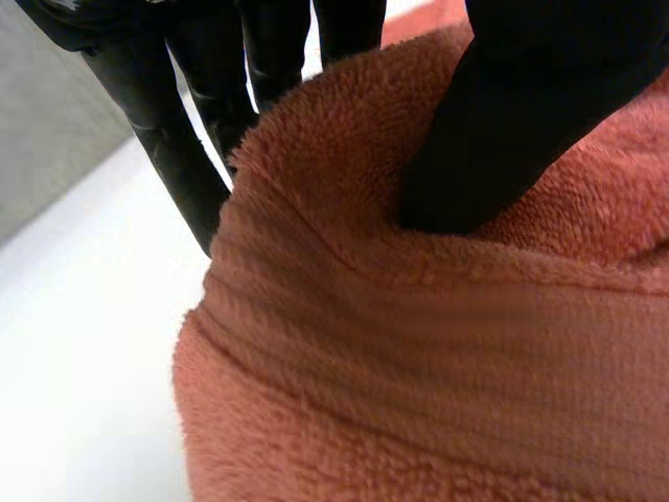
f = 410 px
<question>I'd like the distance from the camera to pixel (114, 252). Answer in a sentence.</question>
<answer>The photo places pixel (114, 252) at a depth of 14.1 in.</answer>
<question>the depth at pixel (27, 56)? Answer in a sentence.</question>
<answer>The estimated depth of pixel (27, 56) from the camera is 20.0 in.</answer>
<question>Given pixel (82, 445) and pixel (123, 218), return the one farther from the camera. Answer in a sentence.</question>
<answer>Of the pair pixel (82, 445) and pixel (123, 218), the one farther out is pixel (123, 218).</answer>
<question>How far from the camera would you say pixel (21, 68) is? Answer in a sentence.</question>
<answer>From where the picture was taken, pixel (21, 68) is about 19.9 in away.</answer>
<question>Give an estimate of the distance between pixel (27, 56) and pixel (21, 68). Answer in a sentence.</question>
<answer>A string stretched from pixel (27, 56) to pixel (21, 68) would measure 0.7 in.</answer>
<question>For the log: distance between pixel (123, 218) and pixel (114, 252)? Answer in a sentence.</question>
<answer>The direct distance between pixel (123, 218) and pixel (114, 252) works out to 2.2 in.</answer>
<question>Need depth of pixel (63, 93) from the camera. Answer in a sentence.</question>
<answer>The z-distance from the camera to pixel (63, 93) is 21.3 in.</answer>
